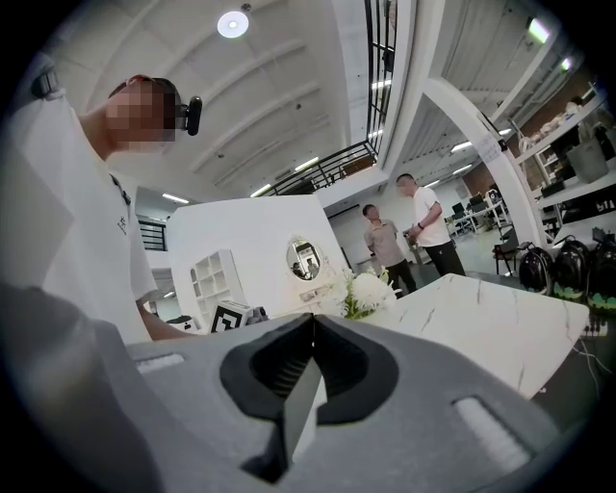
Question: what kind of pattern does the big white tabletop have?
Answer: it has thin grey veins running through it, like marble.

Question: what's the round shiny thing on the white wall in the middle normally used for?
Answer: looking at your reflection

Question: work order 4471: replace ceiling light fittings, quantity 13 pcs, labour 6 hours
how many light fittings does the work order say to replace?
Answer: it says to replace 13 pcs.

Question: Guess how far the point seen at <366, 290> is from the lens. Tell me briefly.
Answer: I'd estimate 0.21 m.

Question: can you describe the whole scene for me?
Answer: it's a bright indoor space with high white ceilings, an upper level with black railings, and a white marble-look table up front. a person in a white t-shirt with something dark strapped to their head stands close on the left, and two people are standing together further back. there are shelves and some black bags on the right, and a dark gripper at the bottom of the view.

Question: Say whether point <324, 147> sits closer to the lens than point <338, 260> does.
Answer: No.

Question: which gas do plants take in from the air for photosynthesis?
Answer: carbon dioxide

